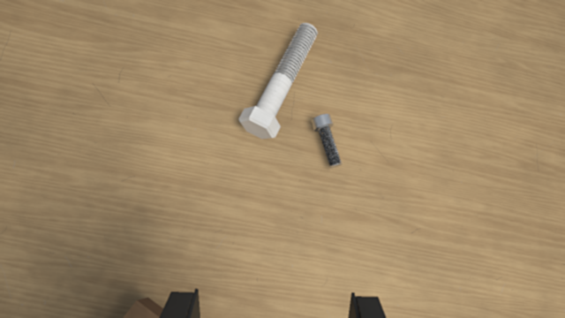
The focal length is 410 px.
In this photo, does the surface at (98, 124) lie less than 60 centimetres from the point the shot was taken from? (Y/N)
Y
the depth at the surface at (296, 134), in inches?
15.1 inches
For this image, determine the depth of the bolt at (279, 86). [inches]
14.4 inches
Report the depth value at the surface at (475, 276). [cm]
37.3 centimetres
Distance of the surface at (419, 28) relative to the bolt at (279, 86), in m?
0.186 metres
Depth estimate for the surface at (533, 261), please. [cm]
38.8 centimetres
